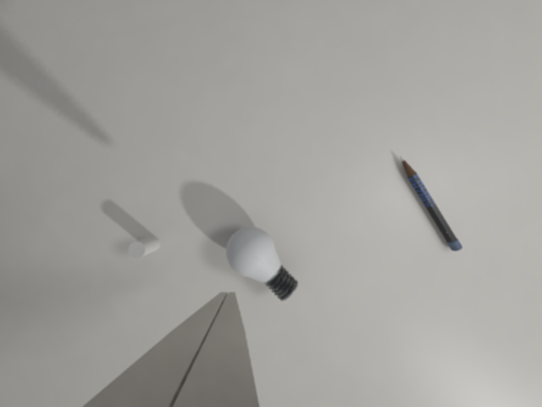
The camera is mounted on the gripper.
Tell me how much farther the gripper must advance to line up with the pencil.
Approximately 3.6 inches.
Tell me how much farther the gripper must advance to line up with the bulb.
Approximately 1.9 inches.
Tell me how much farther the gripper must advance to line up with the spot at (x=17, y=292).
Approximately 3.3 inches.
